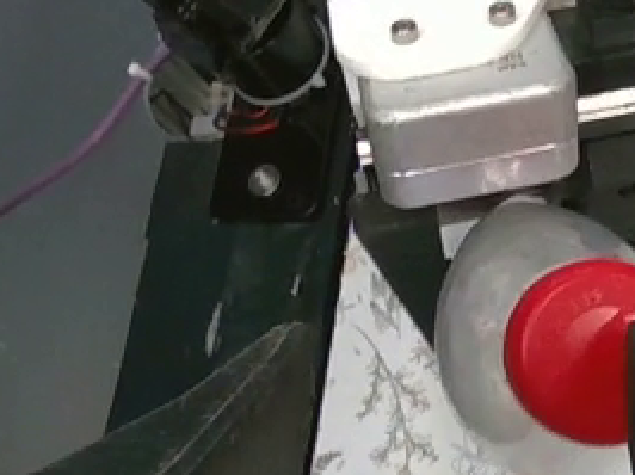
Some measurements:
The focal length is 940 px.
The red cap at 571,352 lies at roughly 14.7cm from the camera.
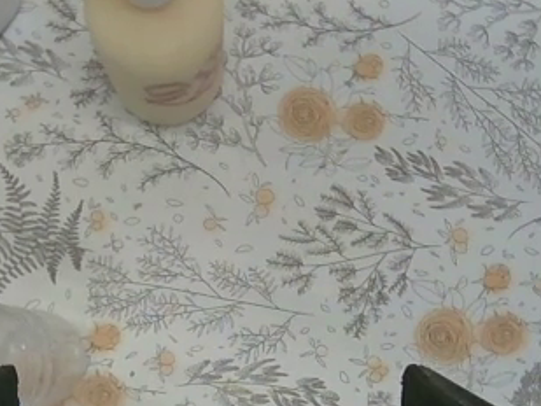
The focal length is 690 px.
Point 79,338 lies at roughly 45.3cm from the camera.
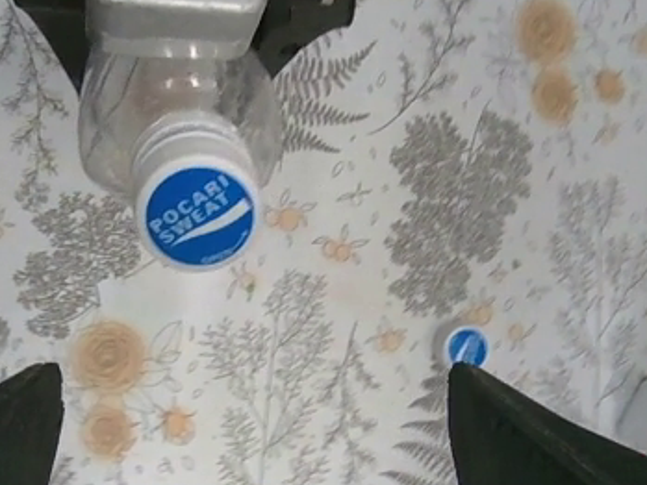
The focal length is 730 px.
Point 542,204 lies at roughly 46.1cm from the camera.
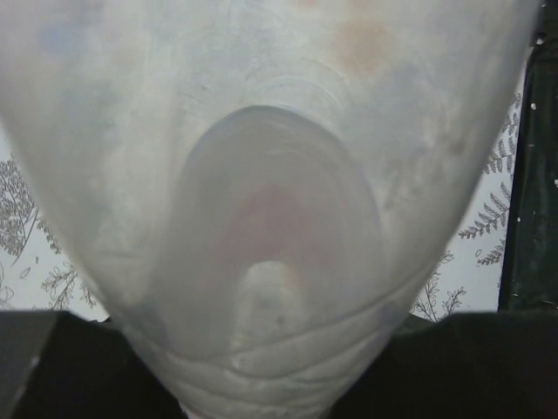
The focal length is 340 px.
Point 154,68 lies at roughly 23.4cm from the camera.
